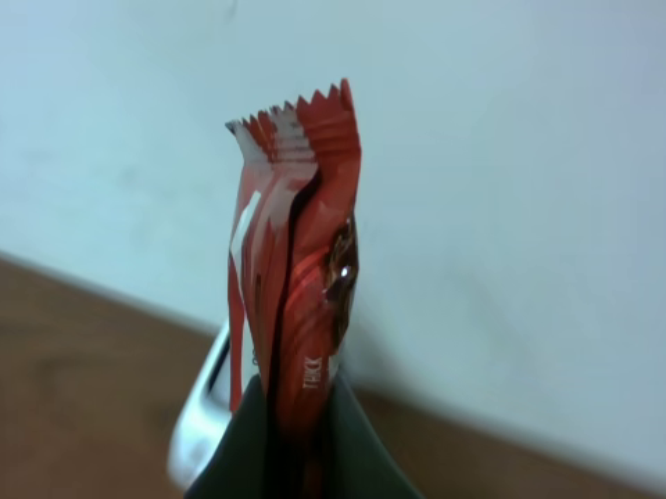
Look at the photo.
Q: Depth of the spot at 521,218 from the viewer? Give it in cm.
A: That's 31 centimeters.
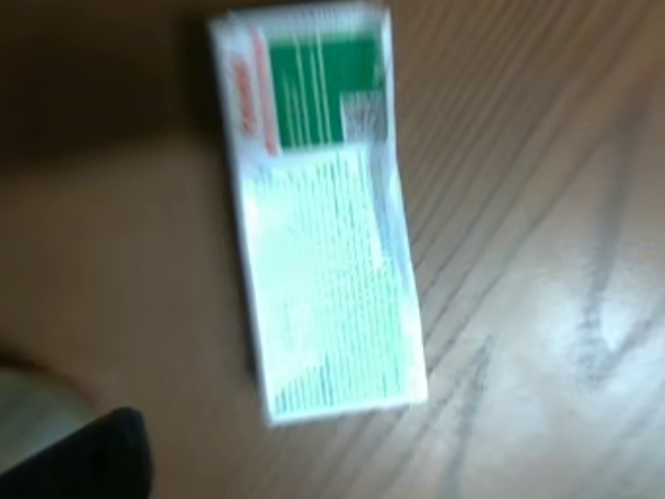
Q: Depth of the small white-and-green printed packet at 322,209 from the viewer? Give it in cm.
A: That's 19 centimeters.
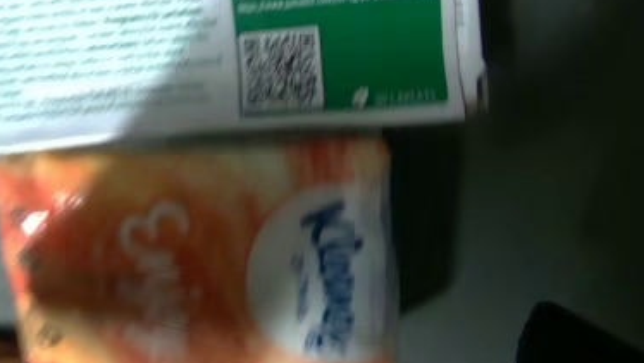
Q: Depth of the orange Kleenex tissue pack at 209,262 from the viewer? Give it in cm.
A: That's 10 centimeters.
